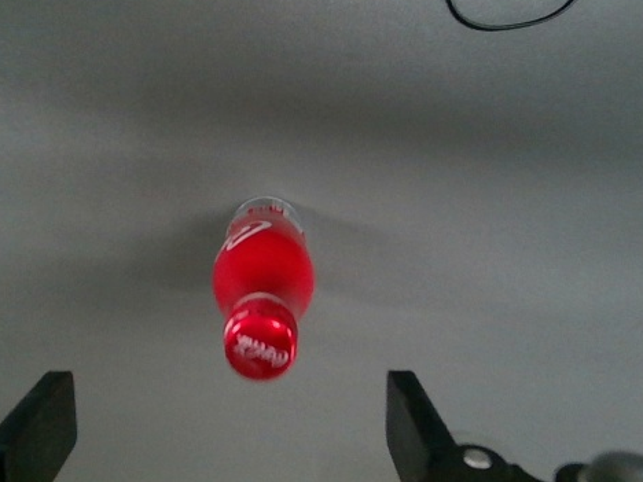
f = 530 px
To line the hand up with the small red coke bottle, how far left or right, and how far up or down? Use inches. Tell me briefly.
Translate 0.5 inches right and 0.4 inches up.
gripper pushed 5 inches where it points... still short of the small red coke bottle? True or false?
False.
